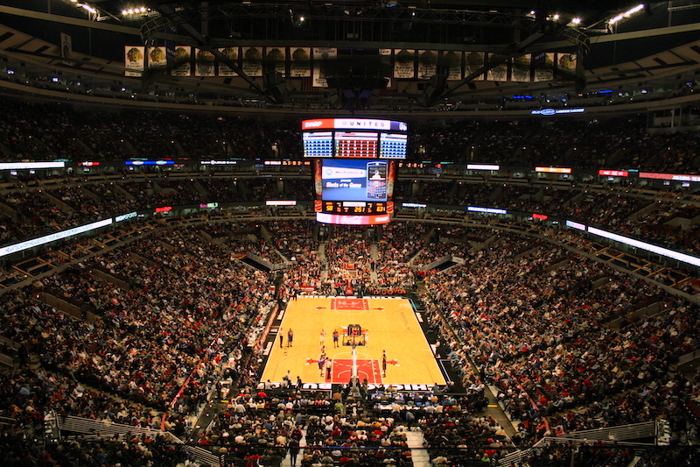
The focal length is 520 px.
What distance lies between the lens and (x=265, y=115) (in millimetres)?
58438

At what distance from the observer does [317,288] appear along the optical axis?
40.8 metres

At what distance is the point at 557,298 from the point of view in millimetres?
30484

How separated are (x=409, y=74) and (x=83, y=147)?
30.2 metres

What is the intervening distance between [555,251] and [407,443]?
79.8 feet

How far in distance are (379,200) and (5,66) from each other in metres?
25.2

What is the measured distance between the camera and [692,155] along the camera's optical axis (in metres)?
34.5

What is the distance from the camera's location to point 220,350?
26609mm

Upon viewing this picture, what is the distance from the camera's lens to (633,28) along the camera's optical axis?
32.6 m

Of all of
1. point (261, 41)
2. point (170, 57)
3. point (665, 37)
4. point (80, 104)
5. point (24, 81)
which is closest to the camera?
point (261, 41)

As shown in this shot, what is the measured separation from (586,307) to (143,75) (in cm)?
2407

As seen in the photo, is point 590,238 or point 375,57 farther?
point 590,238

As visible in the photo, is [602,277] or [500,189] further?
[500,189]

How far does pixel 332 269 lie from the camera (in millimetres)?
43062

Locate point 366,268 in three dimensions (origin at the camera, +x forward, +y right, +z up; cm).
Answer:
(4369, 135, -292)

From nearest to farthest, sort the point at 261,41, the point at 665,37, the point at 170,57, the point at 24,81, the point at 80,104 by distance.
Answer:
the point at 261,41, the point at 170,57, the point at 665,37, the point at 24,81, the point at 80,104

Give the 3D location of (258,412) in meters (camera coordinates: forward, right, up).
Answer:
(21.05, -3.68, -7.18)

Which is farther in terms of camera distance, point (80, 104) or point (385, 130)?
point (80, 104)

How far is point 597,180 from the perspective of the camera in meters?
43.0

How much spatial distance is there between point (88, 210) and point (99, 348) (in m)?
16.6

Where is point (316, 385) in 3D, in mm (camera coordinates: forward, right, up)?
(24625, -1586, -7128)

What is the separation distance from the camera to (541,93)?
43500 mm

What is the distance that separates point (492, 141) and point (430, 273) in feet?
61.7
